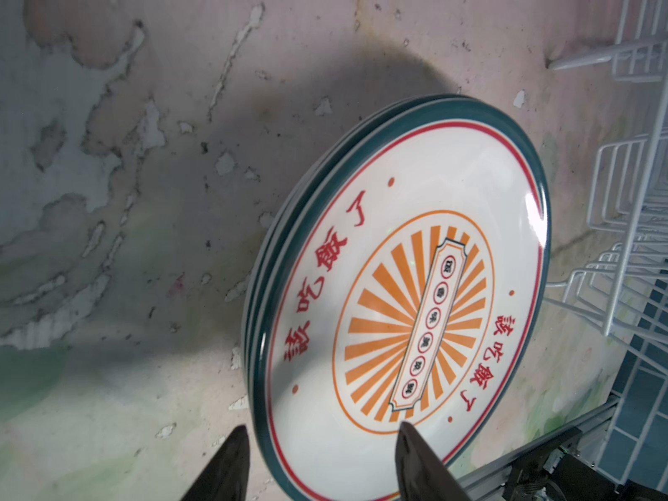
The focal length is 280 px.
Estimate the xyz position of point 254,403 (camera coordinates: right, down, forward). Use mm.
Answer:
(-27, 48, 90)

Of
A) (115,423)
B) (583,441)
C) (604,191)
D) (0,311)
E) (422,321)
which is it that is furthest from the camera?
(583,441)

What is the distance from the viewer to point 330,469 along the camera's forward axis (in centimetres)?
11.7

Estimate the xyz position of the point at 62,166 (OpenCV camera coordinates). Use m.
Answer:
(-0.083, -0.024, 0.084)

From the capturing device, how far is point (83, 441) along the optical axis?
98 millimetres

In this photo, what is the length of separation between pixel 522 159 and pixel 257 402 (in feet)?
0.52

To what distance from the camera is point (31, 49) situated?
0.08 meters

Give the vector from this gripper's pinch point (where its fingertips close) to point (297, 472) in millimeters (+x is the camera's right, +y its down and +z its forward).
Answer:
(-9, 24, 15)

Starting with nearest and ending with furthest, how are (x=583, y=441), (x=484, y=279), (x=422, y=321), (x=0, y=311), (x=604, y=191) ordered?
(x=0, y=311)
(x=422, y=321)
(x=484, y=279)
(x=604, y=191)
(x=583, y=441)

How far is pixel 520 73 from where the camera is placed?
19.2cm

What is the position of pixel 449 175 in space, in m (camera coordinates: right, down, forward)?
(0.051, -0.030, 0.130)

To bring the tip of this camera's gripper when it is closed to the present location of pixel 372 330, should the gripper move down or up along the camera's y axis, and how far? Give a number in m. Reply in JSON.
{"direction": "up", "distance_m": 0.024}

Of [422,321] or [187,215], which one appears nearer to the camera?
[187,215]

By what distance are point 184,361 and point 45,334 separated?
0.04 meters

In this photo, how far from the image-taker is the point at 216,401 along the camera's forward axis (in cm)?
12.3

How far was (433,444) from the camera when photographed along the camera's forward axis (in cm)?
16.8

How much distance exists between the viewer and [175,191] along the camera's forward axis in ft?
0.33

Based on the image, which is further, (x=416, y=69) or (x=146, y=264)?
(x=416, y=69)

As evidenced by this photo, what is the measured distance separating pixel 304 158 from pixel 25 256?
0.328 ft

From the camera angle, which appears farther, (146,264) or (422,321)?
(422,321)

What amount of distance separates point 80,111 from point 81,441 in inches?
4.31

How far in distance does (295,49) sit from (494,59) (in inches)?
5.00

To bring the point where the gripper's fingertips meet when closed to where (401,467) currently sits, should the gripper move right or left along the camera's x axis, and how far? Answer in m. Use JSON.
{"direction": "right", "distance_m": 0.026}

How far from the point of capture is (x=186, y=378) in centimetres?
11.4

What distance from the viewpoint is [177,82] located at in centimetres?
9.6

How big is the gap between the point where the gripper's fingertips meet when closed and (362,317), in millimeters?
47

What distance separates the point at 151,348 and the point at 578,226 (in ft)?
1.19
